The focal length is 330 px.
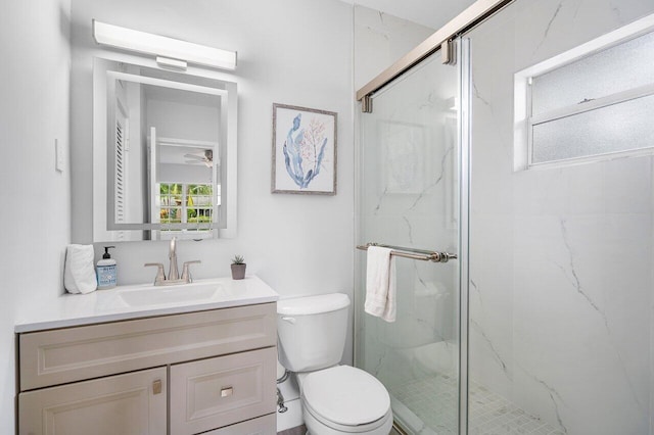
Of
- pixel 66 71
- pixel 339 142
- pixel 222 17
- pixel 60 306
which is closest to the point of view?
pixel 60 306

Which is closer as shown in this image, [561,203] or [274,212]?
[561,203]

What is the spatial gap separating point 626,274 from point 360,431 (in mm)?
1136

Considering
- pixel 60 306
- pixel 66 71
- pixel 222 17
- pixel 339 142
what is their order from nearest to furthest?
pixel 60 306 < pixel 66 71 < pixel 222 17 < pixel 339 142

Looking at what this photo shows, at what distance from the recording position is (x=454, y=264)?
1.36 m

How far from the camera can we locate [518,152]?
4.28 ft

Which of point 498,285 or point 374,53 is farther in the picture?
point 374,53

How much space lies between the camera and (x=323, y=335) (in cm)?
169

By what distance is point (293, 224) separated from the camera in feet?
6.28

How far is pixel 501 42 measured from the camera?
1217mm

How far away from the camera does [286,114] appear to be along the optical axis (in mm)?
1875

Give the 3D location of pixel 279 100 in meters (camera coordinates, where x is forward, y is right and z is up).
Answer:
(1.87, -0.27, 0.66)

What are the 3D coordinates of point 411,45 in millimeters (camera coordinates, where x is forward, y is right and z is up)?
(2236, 573, 1170)

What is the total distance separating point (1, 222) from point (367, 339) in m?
1.75

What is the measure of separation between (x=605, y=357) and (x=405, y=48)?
6.55 feet

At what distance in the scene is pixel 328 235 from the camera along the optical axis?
2014mm

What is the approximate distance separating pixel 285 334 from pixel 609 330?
1.34m

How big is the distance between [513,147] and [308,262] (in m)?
1.20

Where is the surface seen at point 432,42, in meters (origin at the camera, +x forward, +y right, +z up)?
(1.45, 0.47, 0.77)

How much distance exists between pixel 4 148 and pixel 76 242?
669mm

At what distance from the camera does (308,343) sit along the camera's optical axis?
1648 millimetres

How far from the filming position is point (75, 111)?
1.46 meters

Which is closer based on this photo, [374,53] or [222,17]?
[222,17]
